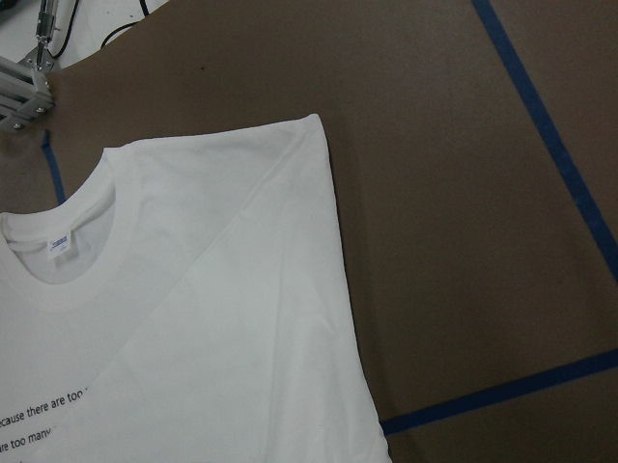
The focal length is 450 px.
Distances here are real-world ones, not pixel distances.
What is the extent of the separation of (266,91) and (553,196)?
227 mm

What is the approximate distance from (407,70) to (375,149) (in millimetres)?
61

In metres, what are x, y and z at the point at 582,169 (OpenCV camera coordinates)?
(0.171, -0.038, 0.280)

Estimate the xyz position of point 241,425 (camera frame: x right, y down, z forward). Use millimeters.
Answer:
(-53, 151, 344)

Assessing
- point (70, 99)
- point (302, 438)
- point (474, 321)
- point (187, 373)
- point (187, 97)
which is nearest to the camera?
point (474, 321)

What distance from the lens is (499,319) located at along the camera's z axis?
0.29 metres

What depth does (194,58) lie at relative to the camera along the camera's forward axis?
0.39m

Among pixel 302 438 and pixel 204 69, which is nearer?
pixel 302 438

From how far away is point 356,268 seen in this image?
326 mm

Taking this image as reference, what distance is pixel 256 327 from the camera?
34.7 centimetres

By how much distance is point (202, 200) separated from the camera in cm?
37.6

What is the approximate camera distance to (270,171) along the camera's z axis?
0.36 metres

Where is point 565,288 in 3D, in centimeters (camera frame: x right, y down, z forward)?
(15.9, 3.7, 27.8)

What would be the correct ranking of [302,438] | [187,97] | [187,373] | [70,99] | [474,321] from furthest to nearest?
[70,99]
[187,97]
[187,373]
[302,438]
[474,321]

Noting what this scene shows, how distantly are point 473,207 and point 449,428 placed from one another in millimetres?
147

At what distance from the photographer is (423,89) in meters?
0.32

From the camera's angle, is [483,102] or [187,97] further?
[187,97]

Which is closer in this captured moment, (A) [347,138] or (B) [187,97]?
(A) [347,138]

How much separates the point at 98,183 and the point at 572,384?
0.41 metres

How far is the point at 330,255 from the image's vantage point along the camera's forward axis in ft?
1.08

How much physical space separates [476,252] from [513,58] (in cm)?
13.3

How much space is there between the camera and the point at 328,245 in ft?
1.09

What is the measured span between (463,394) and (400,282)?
3.29 inches
